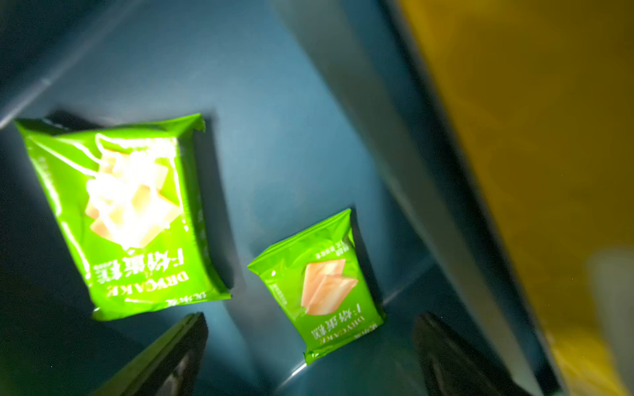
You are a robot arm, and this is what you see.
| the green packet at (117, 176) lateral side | left |
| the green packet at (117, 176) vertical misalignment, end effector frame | 2 inches up |
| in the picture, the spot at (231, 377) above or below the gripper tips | below |
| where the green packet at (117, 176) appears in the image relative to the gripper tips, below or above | above |
